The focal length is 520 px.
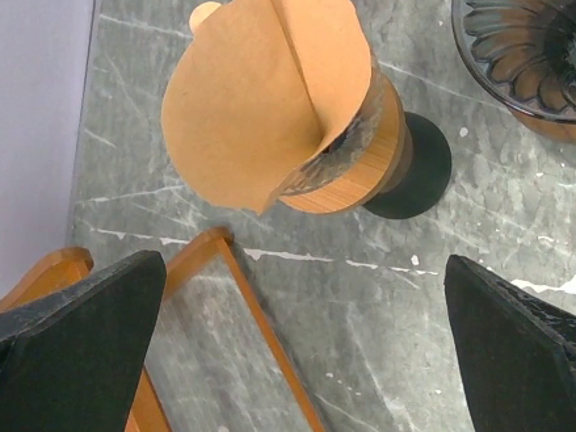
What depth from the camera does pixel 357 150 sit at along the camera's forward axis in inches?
9.30

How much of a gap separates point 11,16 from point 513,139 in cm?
58.1

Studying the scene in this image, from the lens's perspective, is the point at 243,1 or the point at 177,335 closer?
the point at 243,1

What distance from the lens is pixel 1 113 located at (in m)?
0.622

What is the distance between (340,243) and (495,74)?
268 millimetres

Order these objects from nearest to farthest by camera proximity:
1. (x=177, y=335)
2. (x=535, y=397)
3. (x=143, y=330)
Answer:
1. (x=535, y=397)
2. (x=143, y=330)
3. (x=177, y=335)

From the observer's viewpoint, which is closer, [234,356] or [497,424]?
[497,424]

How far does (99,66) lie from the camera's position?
663 millimetres

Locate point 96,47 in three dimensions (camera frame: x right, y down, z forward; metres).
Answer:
(-0.245, -0.216, 0.669)

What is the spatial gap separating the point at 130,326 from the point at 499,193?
334 mm

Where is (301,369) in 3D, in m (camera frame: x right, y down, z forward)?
(0.013, 0.140, 0.473)

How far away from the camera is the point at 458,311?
13.9 centimetres

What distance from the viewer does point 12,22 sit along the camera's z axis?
621 millimetres

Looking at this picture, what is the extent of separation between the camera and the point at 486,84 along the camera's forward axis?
206 millimetres

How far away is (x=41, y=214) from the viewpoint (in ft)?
2.194

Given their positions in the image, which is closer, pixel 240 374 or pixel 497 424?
pixel 497 424

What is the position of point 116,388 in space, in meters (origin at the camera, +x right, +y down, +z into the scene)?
(-0.039, 0.039, 0.120)

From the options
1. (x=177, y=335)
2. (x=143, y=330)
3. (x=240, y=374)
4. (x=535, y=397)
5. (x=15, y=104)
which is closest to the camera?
(x=535, y=397)

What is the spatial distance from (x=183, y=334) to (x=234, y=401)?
0.091 metres

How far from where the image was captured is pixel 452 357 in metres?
0.400

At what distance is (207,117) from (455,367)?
0.277m

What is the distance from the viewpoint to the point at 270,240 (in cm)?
50.2

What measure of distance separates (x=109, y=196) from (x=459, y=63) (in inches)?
16.93
